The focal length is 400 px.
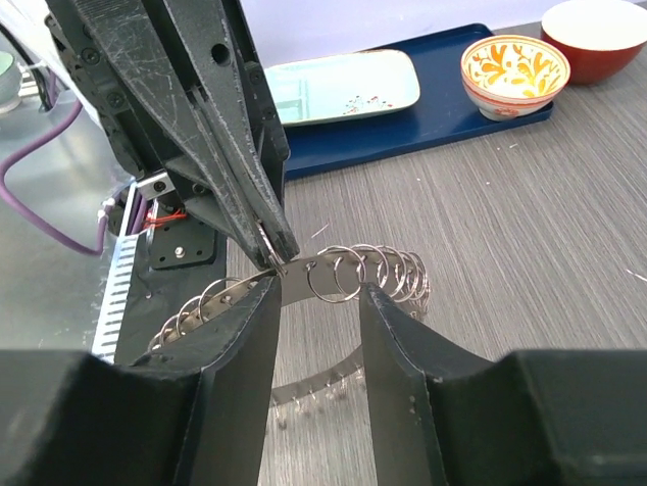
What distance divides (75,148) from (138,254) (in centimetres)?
24.4

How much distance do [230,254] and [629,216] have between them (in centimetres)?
39.3

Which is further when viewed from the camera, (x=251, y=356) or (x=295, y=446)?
(x=295, y=446)

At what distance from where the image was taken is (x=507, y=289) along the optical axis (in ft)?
1.157

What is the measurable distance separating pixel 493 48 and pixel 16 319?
0.601 metres

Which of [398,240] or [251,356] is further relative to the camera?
[398,240]

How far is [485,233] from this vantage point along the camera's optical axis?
38.9 centimetres

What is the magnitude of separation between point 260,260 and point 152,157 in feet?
0.321

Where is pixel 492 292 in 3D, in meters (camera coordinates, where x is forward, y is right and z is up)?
(0.353, 0.150, -0.044)

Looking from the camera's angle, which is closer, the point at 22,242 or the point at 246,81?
the point at 246,81

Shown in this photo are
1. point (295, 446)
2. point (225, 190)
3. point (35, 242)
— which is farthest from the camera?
point (35, 242)

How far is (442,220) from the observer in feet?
1.326

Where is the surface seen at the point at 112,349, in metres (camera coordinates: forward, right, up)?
(0.367, -0.195, -0.099)

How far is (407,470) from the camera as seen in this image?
0.075 m

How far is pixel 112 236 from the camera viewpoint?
0.451 meters

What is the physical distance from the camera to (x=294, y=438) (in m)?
0.306

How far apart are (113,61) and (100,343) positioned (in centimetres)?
30.9

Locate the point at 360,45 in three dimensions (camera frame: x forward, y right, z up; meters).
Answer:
(0.643, 0.060, 0.320)

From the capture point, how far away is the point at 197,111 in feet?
0.490

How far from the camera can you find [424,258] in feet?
1.253

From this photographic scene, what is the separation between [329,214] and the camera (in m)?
0.427

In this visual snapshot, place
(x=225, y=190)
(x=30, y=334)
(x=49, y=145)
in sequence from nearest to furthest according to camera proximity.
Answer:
1. (x=225, y=190)
2. (x=30, y=334)
3. (x=49, y=145)

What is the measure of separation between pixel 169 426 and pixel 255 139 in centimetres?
14.8
